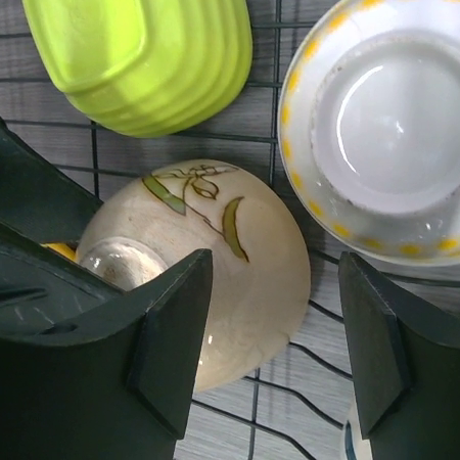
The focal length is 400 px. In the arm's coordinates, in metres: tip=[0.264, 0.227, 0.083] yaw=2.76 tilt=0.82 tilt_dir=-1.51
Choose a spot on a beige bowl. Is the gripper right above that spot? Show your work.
Beige bowl: at (192, 204)
Spot straight below the gripper: (294, 250)
Offset right in the image ≈ -0.034 m
Offset up in the image ≈ 0.020 m
Image right, in the arm's axes = (cos(yaw), sin(yaw)) = (cos(2.76), sin(2.76)) = (-0.928, 0.372)
Image up, in the arm's axes = (-sin(yaw), cos(yaw)) = (-0.372, -0.928)
Move = offset right × image right + offset up × image up = -0.034 × (-0.928, 0.372) + 0.020 × (-0.372, -0.928) = (0.024, -0.031) m
Goal = tip + move = (0.264, 0.227) + (0.024, -0.031) = (0.288, 0.196) m
Distance to move = √(0.024² + (-0.031)²) = 0.039 m
Lined up (within 0.02 m)? 0.039 ≥ 0.02, so no
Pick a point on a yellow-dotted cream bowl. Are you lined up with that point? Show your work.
Yellow-dotted cream bowl: at (438, 118)
Spot straight below the gripper: (294, 250)
Offset right in the image ≈ 0.054 m
Offset up in the image ≈ 0.051 m
Image right, in the arm's axes = (cos(yaw), sin(yaw)) = (cos(2.76), sin(2.76)) = (-0.928, 0.372)
Image up, in the arm's axes = (-sin(yaw), cos(yaw)) = (-0.372, -0.928)
Move = offset right × image right + offset up × image up = 0.054 × (-0.928, 0.372) + 0.051 × (-0.372, -0.928) = (-0.069, -0.027) m
Goal = tip + move = (0.264, 0.227) + (-0.069, -0.027) = (0.195, 0.200) m
Distance to move = √((-0.069)² + (-0.027)²) = 0.074 m
Lined up (within 0.02 m)? 0.074 ≥ 0.02, so no
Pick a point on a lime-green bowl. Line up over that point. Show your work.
Lime-green bowl: at (145, 48)
Spot straight below the gripper: (294, 250)
Offset right in the image ≈ -0.050 m
Offset up in the image ≈ 0.079 m
Image right, in the arm's axes = (cos(yaw), sin(yaw)) = (cos(2.76), sin(2.76)) = (-0.928, 0.372)
Image up, in the arm's axes = (-sin(yaw), cos(yaw)) = (-0.372, -0.928)
Move = offset right × image right + offset up × image up = -0.050 × (-0.928, 0.372) + 0.079 × (-0.372, -0.928) = (0.017, -0.092) m
Goal = tip + move = (0.264, 0.227) + (0.017, -0.092) = (0.281, 0.135) m
Distance to move = √(0.017² + (-0.092)²) = 0.094 m
Lined up already (within 0.02 m)? 0.094 ≥ 0.02, so no
